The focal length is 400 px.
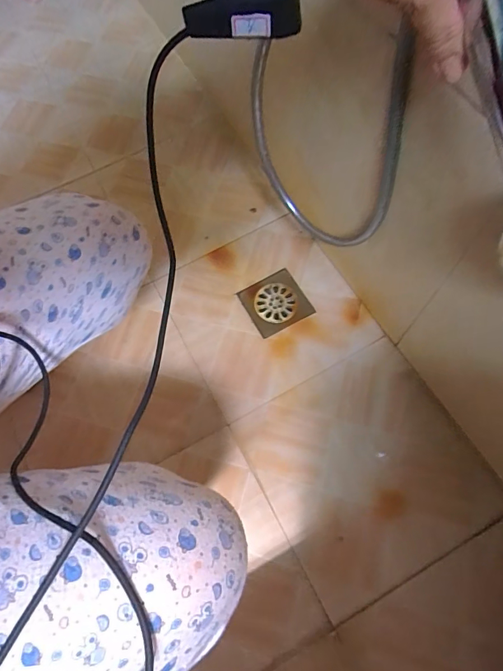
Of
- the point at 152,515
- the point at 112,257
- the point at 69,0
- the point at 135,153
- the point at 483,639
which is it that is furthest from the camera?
the point at 69,0

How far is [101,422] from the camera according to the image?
0.648m

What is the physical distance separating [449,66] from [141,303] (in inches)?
22.87

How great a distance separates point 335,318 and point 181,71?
2.299 ft

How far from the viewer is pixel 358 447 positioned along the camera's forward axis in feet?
1.958

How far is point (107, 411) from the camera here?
0.654 m

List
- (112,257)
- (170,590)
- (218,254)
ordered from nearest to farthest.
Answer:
(170,590), (112,257), (218,254)

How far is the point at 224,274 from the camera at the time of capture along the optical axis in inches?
29.00

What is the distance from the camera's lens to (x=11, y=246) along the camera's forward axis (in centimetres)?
38.0

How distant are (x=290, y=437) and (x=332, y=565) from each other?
0.583 feet

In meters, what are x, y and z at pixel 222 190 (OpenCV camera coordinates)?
(-0.059, -0.290, 0.806)

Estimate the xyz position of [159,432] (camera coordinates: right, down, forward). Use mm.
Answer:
(-142, 151, 627)

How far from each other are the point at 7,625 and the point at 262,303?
546mm

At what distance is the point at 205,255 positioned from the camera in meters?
0.750

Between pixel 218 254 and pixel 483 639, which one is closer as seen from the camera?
pixel 483 639

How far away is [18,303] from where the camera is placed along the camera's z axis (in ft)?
1.247

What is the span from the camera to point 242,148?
83.3cm

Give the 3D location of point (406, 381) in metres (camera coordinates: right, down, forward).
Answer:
(0.245, 0.072, 0.635)

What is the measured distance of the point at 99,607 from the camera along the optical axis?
24.9cm

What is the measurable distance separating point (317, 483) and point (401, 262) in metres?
0.353

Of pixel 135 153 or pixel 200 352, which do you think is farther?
pixel 135 153

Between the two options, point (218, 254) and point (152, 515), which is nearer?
point (152, 515)

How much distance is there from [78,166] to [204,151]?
263 mm
